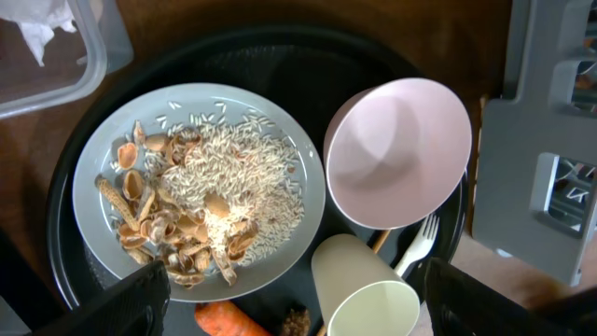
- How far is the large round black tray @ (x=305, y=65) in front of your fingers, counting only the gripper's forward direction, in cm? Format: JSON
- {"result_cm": 17.6}
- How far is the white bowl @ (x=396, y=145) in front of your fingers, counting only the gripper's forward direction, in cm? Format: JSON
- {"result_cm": 18.4}
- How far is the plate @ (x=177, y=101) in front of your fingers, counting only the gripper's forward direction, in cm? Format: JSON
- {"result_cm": 14.2}
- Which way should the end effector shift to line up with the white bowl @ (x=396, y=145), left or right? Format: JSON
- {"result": "right"}
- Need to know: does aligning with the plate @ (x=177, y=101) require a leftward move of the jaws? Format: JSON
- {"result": true}
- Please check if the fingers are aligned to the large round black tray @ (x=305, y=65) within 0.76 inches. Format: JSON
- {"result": false}
